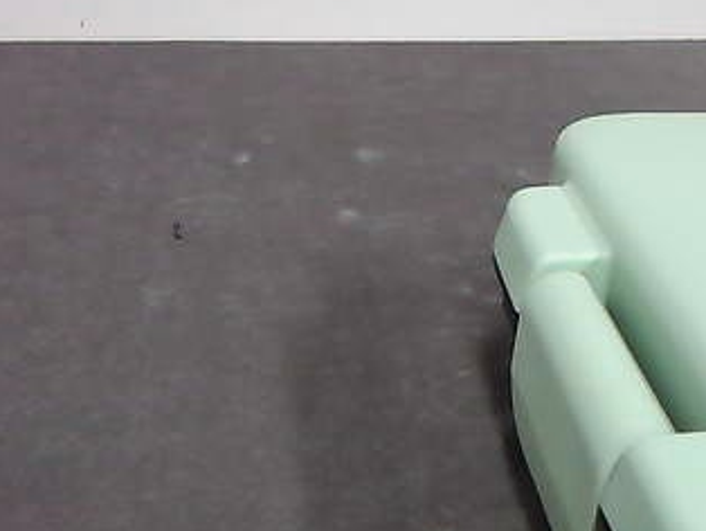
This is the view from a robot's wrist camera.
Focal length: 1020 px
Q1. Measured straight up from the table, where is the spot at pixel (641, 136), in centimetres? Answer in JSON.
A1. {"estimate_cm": 9.0}

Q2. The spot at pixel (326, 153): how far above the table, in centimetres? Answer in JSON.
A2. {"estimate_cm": 0.0}

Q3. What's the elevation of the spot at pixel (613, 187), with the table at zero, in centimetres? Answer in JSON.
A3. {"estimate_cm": 8.9}

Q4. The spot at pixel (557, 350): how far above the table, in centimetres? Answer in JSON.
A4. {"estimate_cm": 7.1}

